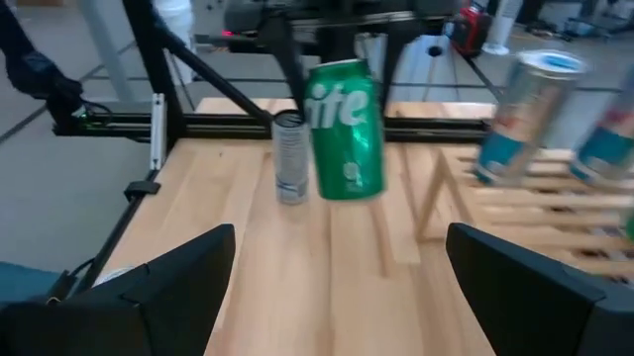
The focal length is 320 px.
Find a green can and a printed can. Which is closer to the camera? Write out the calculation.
Green can: at (340, 100), depth ≈ 26.1 cm
Printed can: at (601, 162), depth ≈ 33.8 cm
Comparison: 26.1 < 33.8
Closer to the camera: green can
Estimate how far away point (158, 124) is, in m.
0.637
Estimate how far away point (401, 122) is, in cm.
73.5
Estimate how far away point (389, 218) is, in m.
0.545
